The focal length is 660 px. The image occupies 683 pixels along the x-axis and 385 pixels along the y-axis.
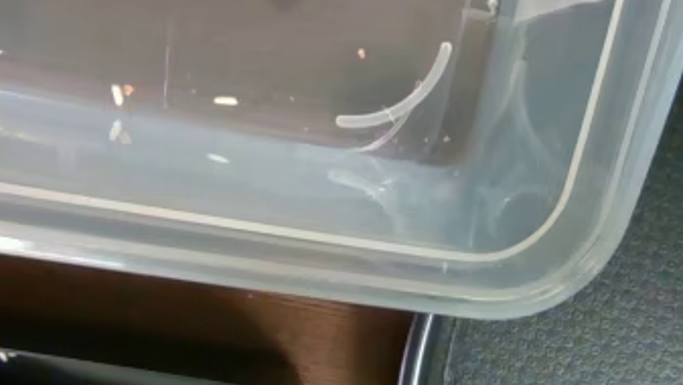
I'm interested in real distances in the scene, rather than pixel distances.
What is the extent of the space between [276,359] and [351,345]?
24 mm

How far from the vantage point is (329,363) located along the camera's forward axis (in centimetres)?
20.7

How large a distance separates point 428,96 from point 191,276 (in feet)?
0.358

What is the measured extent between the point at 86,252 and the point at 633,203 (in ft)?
0.266

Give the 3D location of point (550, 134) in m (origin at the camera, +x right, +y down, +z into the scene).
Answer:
(0.035, -0.010, 0.109)

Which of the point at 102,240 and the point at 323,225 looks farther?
the point at 323,225

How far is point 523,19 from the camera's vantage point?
186 mm

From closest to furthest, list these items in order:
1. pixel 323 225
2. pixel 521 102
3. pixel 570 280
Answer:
pixel 570 280, pixel 521 102, pixel 323 225

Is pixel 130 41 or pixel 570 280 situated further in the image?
pixel 130 41

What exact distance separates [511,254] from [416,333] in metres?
0.089

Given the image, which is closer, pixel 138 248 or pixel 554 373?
pixel 138 248

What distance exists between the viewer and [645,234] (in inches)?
7.65

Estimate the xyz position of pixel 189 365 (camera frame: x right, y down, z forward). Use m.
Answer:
(-0.047, 0.055, 0.208)

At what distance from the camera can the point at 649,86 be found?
8.9 centimetres

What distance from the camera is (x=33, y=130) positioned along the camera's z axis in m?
0.198

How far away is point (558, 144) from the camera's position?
10.4 centimetres

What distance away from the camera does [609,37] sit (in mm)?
95

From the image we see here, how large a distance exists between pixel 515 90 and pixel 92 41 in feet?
0.388

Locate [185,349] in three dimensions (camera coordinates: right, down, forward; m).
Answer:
(-0.048, 0.049, 0.208)

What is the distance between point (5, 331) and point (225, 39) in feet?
0.365

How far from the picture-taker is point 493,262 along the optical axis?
102 millimetres

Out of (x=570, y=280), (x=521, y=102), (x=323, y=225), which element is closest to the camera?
(x=570, y=280)

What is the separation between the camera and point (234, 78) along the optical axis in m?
0.193
